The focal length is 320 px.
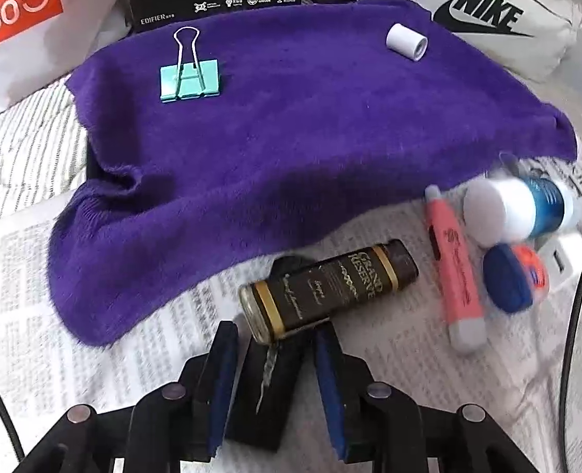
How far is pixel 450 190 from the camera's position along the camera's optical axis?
0.176m

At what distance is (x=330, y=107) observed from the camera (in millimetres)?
202

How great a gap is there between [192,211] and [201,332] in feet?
0.167

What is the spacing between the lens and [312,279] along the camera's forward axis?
0.390 ft

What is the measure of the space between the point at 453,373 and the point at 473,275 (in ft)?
0.179

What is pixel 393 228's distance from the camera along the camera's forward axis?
158 mm

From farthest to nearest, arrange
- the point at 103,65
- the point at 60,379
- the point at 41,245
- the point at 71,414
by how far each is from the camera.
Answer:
1. the point at 103,65
2. the point at 41,245
3. the point at 60,379
4. the point at 71,414

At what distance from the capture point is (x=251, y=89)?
0.689 feet

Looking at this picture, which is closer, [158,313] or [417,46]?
[158,313]

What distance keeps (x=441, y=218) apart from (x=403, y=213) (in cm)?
2.2

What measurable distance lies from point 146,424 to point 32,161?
228 millimetres

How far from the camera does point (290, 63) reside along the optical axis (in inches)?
9.23

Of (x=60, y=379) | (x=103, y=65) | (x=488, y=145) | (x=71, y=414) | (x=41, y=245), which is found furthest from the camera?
(x=103, y=65)

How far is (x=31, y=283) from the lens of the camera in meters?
0.126

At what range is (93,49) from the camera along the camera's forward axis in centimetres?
25.2

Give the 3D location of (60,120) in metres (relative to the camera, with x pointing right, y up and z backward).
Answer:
(-0.193, 0.101, -0.203)

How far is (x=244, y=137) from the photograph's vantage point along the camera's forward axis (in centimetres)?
18.1

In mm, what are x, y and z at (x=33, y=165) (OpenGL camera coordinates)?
(-191, 56, -176)

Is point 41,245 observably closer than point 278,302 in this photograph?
No

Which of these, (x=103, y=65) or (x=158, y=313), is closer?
(x=158, y=313)

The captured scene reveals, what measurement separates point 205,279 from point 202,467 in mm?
81

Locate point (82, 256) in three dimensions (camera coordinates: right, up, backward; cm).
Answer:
(-7.9, -0.7, -10.1)

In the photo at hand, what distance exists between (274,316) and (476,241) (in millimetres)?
122
